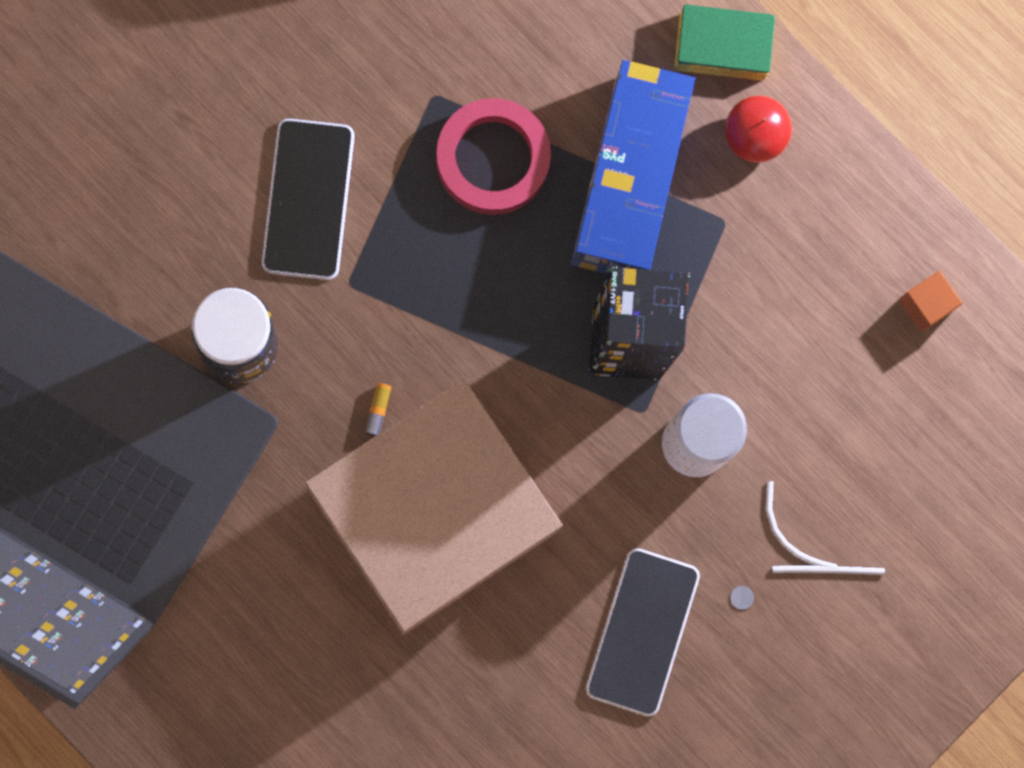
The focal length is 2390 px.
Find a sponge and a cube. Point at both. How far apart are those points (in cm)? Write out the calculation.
Sponge: pixel (724, 42), depth ≈ 235.3 cm
Cube: pixel (930, 301), depth ≈ 231.9 cm
Offset in the image plane ≈ 32.3 cm
Depth offset = 235.3 - 231.9 = 3.4 cm
Straight-line distance = √(offset in the image plane² + depth offset²) = √(32.3² + 3.4²) = 32.5 cm
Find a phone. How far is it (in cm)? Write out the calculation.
Pixel: (642, 632)
Edges: (619, 706), (666, 558)
Apparent span = √((666 - 619)² + (706 - 558)²) = 155 px
Real span ≈ 14.8 cm
Depth = focal length × real span / apparent span = 2390 × 14.8 / 155 = 228.2 cm
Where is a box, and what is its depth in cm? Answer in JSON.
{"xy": [639, 323], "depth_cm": 213.8}
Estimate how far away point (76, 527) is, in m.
2.274
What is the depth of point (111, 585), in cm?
226.8
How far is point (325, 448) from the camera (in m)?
2.309
